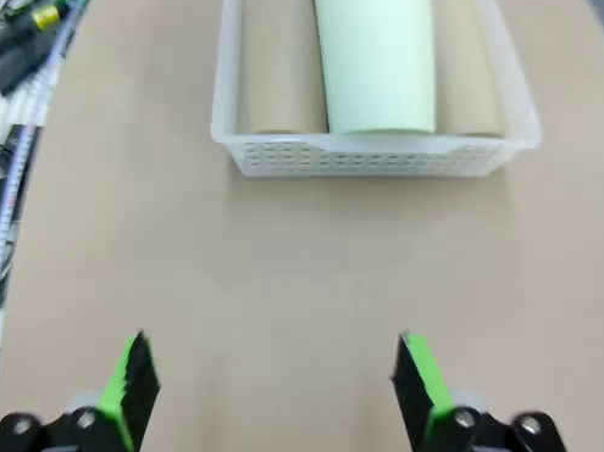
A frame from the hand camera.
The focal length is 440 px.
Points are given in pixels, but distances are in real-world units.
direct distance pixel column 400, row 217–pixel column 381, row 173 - 3.6 cm
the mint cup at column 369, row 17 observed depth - 23.8 cm
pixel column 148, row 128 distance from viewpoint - 34.9 cm
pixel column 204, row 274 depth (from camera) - 30.6 cm
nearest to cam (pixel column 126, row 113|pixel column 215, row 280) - pixel column 215, row 280
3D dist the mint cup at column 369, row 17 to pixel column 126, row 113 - 22.7 cm
